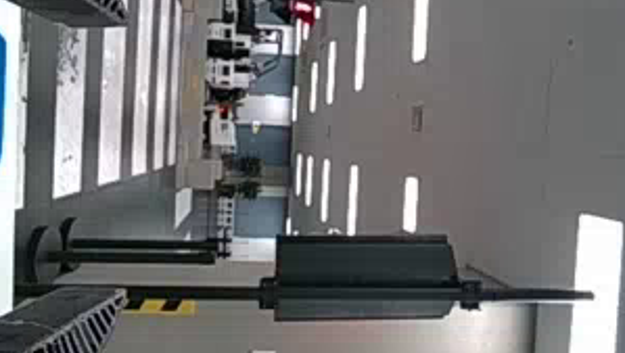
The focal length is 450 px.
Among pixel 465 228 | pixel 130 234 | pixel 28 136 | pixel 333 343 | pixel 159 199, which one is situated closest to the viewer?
pixel 28 136

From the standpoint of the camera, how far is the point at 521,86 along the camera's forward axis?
277.5 centimetres

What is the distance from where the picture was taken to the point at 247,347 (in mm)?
2347

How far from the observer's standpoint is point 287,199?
10933 millimetres

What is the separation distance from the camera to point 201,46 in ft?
21.508

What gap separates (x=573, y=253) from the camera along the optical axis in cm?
232.6

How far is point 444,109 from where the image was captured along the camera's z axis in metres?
3.808

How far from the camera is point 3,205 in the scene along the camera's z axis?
1.685ft

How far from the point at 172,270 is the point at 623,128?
2.358 metres

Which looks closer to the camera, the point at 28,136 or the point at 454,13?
the point at 28,136

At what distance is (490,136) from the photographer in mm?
3112

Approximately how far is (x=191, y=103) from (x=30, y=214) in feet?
15.362

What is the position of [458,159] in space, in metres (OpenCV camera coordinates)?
(1.117, -0.132, 3.520)

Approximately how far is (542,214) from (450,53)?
1684 millimetres

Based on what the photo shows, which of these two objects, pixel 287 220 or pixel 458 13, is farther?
pixel 287 220

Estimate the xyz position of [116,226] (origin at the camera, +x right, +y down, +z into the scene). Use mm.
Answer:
(-1540, 393, 3486)

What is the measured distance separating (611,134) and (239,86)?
756.3 cm

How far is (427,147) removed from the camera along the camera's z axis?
410.7 cm

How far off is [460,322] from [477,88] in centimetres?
165.2

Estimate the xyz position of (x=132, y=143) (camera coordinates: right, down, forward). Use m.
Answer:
(-1.571, -0.293, 3.865)

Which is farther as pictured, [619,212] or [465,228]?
[465,228]

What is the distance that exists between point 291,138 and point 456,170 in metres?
7.781

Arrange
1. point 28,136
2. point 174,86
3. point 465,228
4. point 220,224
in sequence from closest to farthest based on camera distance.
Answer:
point 28,136, point 465,228, point 174,86, point 220,224
